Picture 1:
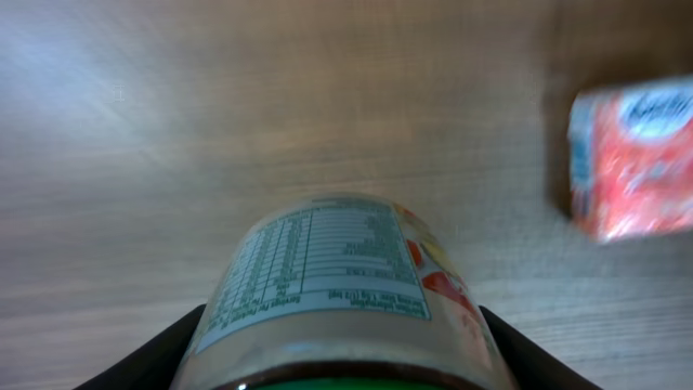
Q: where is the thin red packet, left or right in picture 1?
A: right
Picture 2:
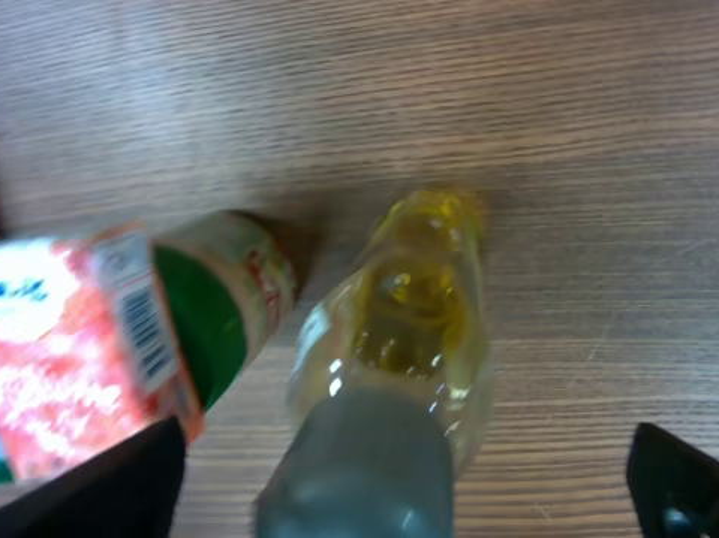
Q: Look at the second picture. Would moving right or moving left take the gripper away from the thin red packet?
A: right
